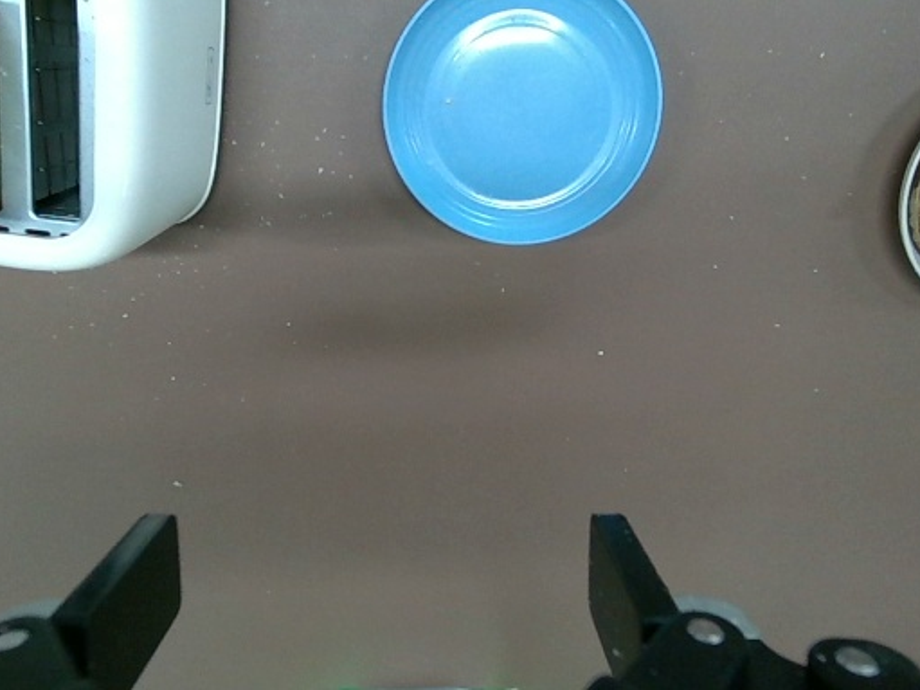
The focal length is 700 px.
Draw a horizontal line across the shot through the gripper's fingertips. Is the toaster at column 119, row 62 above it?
yes

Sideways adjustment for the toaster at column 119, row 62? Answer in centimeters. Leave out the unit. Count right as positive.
-14.8

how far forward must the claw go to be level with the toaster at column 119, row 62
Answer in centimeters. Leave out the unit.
20.1

